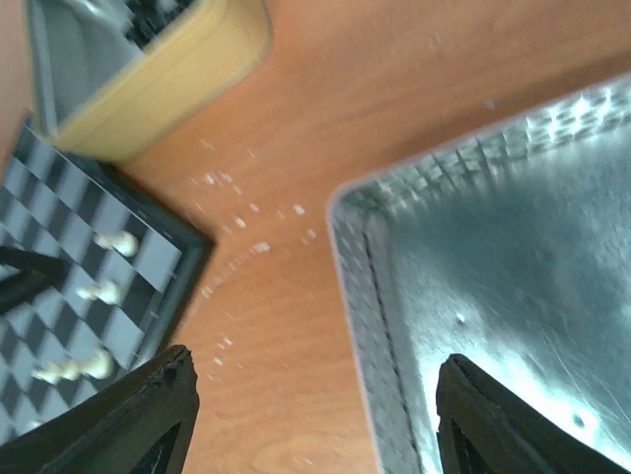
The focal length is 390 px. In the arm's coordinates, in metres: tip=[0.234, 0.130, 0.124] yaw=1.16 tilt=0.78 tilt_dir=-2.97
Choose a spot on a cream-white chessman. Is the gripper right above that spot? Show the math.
Cream-white chessman: at (100, 365)
Spot straight below the gripper: (429, 328)
Gap right in the picture ≈ -0.223 m
Gap up in the picture ≈ -0.033 m
Picture right, in the arm's axes = (cos(yaw), sin(yaw)) = (cos(1.16), sin(1.16)) = (0.399, 0.917)
Picture up, in the arm's axes = (-sin(yaw), cos(yaw)) = (-0.917, 0.399)
Move = gap right × picture right + gap up × picture up = -0.223 × (0.399, 0.917) + (-0.033) × (-0.917, 0.399) = (-0.059, -0.218) m
Goal = tip + move = (0.234, 0.130) + (-0.059, -0.218) = (0.175, -0.088) m
Length of the move = √((-0.059)² + (-0.218)²) = 0.226 m
Lined up (within 0.02 m)? 0.226 ≥ 0.02, so no
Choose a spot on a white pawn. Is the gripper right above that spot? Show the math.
White pawn: at (123, 242)
Spot straight below the gripper: (429, 328)
Gap right in the picture ≈ -0.204 m
Gap up in the picture ≈ 0.054 m
Picture right, in the arm's axes = (cos(yaw), sin(yaw)) = (cos(1.16), sin(1.16)) = (0.399, 0.917)
Picture up, in the arm's axes = (-sin(yaw), cos(yaw)) = (-0.917, 0.399)
Move = gap right × picture right + gap up × picture up = -0.204 × (0.399, 0.917) + 0.054 × (-0.917, 0.399) = (-0.131, -0.166) m
Goal = tip + move = (0.234, 0.130) + (-0.131, -0.166) = (0.103, -0.036) m
Length of the move = √((-0.131)² + (-0.166)²) = 0.211 m
Lined up (within 0.02 m)? 0.211 ≥ 0.02, so no
